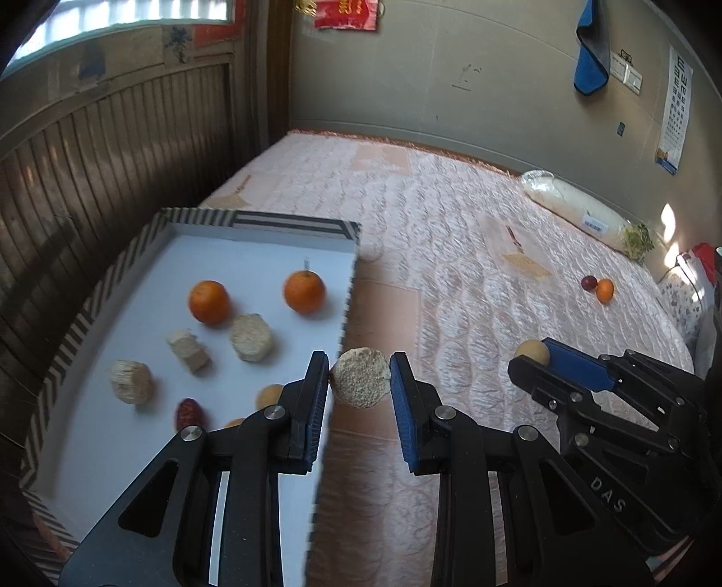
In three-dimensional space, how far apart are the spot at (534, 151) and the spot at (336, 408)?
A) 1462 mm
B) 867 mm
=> B
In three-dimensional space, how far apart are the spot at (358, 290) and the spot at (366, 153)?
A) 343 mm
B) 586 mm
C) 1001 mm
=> A
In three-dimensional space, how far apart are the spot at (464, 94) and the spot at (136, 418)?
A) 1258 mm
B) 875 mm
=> B
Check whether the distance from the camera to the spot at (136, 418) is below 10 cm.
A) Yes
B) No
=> B
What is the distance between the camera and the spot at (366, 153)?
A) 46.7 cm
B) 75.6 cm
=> A
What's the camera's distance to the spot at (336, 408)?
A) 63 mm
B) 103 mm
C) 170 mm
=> C
